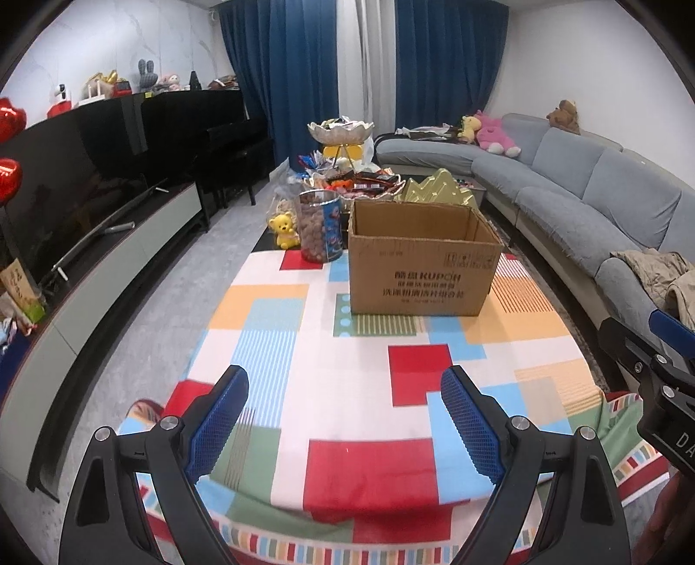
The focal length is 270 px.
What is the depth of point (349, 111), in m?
2.18
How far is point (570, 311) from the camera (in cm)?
95.1
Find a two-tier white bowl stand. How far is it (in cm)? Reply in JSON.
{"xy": [341, 130], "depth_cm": 61.6}
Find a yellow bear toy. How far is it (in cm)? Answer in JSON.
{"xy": [284, 230], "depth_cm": 61.7}
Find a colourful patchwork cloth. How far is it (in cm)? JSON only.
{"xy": [356, 390], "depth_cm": 34.7}
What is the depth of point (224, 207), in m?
2.07
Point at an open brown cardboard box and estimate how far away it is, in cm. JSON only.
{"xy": [423, 260], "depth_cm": 37.1}
